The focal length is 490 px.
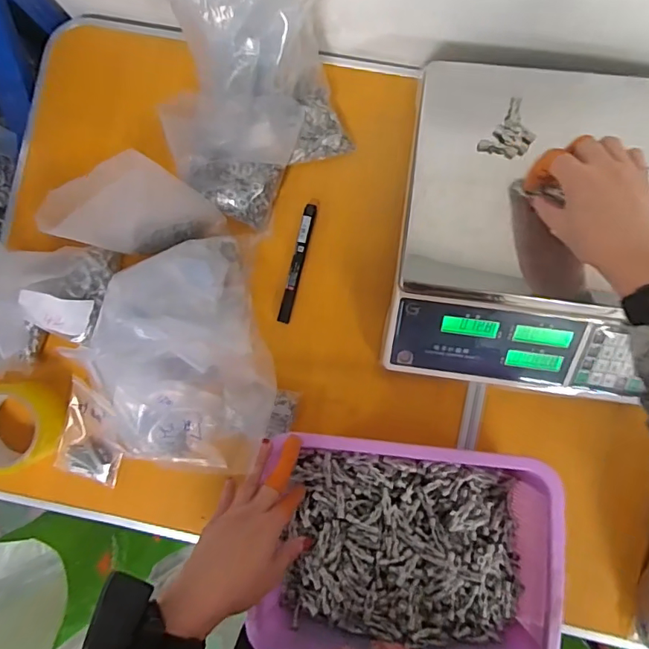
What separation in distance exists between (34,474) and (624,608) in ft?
2.247

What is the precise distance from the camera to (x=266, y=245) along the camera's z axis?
23.26 inches

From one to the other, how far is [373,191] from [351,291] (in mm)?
122

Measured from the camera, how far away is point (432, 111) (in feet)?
1.549

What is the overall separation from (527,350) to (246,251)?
0.330m

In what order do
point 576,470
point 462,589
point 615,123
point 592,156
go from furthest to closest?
point 576,470 > point 462,589 > point 615,123 > point 592,156

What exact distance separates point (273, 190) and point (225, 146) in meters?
0.072

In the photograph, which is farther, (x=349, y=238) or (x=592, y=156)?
(x=349, y=238)

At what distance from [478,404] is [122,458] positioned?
1.372 feet

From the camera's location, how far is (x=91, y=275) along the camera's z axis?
1.805ft

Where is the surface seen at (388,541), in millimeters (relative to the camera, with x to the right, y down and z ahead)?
(66, 225, 528)

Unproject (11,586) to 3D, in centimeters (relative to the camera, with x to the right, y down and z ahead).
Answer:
(-49.9, 41.5, 80.7)

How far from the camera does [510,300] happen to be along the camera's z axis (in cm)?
49.5

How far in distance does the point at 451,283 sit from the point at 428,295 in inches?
0.99

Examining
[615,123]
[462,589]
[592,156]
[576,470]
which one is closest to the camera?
[592,156]

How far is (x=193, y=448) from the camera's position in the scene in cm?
59.2

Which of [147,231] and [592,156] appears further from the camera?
[147,231]

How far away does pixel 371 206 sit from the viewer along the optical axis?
22.85 inches

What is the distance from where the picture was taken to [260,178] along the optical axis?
0.551 m

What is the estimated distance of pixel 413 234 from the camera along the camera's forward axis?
474mm

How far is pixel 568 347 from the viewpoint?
514 mm

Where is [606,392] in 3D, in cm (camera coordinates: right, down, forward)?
(30.1, 7.2, 53.6)

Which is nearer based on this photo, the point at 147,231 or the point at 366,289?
the point at 147,231
